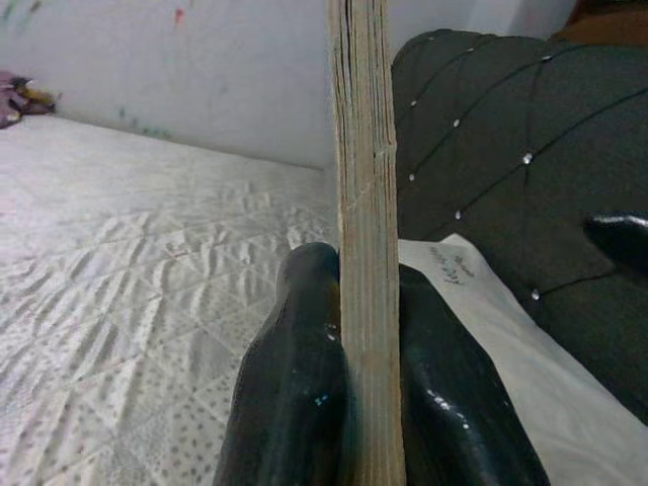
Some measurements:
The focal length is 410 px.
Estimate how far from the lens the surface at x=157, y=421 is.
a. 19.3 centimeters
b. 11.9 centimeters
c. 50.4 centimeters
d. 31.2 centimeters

c. 50.4 centimeters

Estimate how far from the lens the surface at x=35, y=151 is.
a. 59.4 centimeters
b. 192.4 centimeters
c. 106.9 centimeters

c. 106.9 centimeters

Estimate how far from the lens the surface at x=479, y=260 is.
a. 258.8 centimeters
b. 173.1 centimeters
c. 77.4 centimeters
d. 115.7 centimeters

c. 77.4 centimeters

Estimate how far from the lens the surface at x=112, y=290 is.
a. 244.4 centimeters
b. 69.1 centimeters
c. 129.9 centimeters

b. 69.1 centimeters

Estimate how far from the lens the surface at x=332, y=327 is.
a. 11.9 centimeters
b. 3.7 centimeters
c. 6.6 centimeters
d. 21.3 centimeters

c. 6.6 centimeters

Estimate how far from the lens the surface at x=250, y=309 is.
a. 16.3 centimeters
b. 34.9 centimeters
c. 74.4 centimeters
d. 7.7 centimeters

c. 74.4 centimeters

